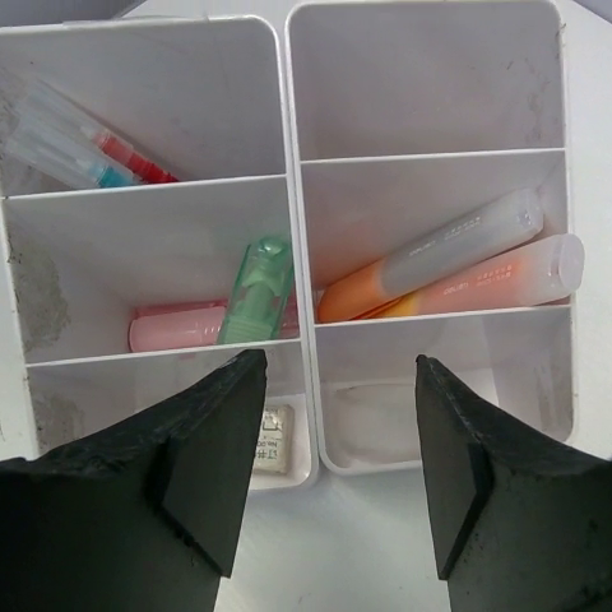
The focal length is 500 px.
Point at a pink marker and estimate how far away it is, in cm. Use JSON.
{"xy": [172, 327], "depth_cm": 24.8}
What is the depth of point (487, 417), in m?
0.10
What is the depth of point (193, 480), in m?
0.09
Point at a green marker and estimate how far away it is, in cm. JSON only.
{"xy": [258, 287], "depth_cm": 20.3}
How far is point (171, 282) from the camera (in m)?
0.23
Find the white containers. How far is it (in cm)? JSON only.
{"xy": [291, 167], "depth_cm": 16.0}
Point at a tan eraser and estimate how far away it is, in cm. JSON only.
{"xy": [278, 440], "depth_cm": 23.0}
